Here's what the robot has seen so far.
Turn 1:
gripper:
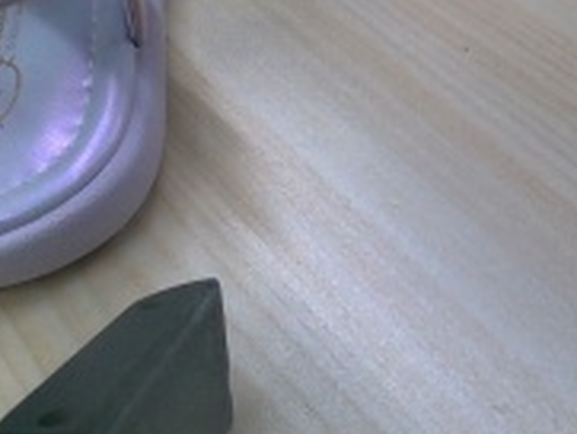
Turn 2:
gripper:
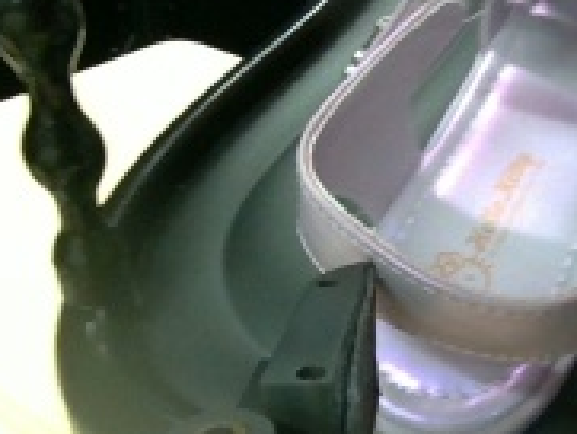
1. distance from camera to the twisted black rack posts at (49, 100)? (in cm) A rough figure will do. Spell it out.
fifteen centimetres
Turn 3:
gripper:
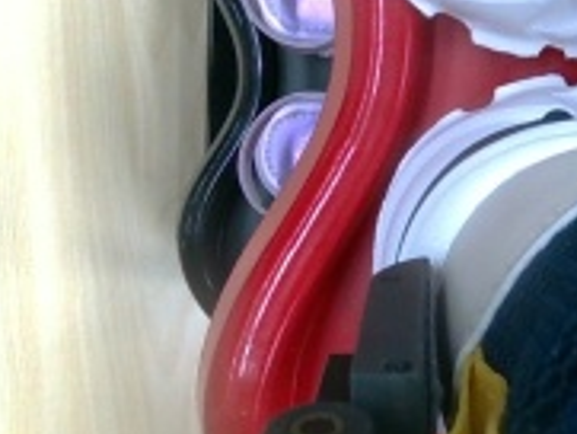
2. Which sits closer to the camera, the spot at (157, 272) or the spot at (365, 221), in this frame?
the spot at (365, 221)
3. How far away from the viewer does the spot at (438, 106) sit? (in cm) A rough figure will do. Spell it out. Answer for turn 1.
thirteen centimetres
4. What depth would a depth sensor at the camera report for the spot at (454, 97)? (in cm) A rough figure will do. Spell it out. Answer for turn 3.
fourteen centimetres
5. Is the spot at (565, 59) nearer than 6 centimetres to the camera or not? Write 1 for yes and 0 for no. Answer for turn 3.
0
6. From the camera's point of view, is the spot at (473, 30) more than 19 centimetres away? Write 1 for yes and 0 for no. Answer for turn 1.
0
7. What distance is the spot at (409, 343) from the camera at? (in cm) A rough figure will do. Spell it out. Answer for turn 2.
thirteen centimetres
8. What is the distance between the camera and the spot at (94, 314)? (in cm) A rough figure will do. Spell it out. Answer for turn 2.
seventeen centimetres
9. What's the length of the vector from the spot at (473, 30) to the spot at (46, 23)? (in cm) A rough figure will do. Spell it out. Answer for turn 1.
eight centimetres
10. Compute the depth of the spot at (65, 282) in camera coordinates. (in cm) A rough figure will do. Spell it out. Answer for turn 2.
seventeen centimetres
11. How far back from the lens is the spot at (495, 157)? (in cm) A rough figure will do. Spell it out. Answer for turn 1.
twelve centimetres
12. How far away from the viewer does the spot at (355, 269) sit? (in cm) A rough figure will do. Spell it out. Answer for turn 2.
nine centimetres
